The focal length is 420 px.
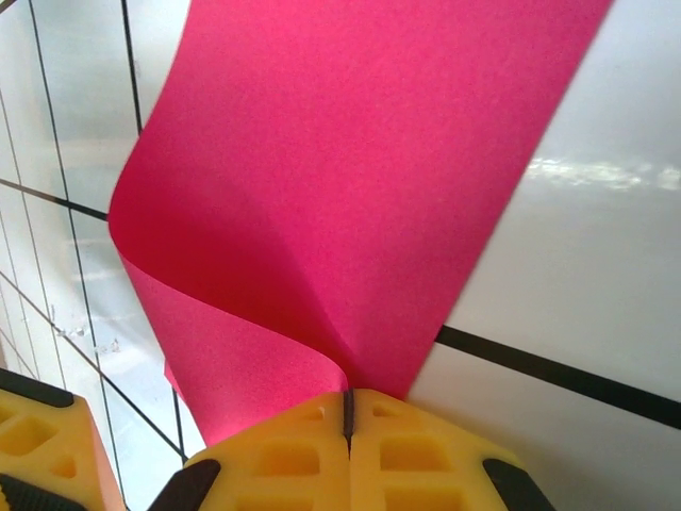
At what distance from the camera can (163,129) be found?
0.119 metres

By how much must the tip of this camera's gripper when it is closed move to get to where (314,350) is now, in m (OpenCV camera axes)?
(-0.008, -0.013, 0.004)

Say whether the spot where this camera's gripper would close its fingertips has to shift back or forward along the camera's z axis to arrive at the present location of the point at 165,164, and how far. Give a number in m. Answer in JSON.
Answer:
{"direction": "forward", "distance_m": 0.028}

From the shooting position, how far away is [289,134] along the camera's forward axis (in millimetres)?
90

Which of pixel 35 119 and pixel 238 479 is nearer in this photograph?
pixel 238 479

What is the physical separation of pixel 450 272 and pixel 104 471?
84mm

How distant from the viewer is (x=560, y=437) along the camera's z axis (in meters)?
0.068

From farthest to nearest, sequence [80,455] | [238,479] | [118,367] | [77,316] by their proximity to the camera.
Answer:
[77,316]
[118,367]
[80,455]
[238,479]

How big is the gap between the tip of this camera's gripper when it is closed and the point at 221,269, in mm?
52

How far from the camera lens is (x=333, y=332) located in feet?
0.309

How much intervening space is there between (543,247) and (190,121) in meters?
0.091

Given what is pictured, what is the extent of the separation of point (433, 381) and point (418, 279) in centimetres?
2.1

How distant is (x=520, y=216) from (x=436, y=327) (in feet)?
0.085

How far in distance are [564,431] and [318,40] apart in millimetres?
82

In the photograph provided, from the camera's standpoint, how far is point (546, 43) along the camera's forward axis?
0.187ft

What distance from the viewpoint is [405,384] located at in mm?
86

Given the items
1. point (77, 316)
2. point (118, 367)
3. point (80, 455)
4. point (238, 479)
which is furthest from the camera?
point (77, 316)

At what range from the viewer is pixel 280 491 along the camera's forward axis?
0.188 feet

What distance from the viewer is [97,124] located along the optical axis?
0.170 metres

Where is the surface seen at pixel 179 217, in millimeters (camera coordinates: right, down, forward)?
(-47, -12, 122)

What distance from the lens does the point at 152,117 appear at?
4.79 inches

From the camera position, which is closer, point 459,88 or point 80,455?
point 459,88

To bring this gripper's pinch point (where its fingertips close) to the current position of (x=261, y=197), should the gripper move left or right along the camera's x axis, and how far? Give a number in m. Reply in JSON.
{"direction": "left", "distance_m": 0.021}

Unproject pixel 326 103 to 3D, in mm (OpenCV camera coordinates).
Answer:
(-3, -31, 83)

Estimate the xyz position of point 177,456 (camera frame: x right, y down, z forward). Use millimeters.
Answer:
(-74, 89, 190)

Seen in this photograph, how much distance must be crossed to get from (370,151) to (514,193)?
0.027 m

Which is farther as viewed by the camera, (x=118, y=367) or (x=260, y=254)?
(x=118, y=367)
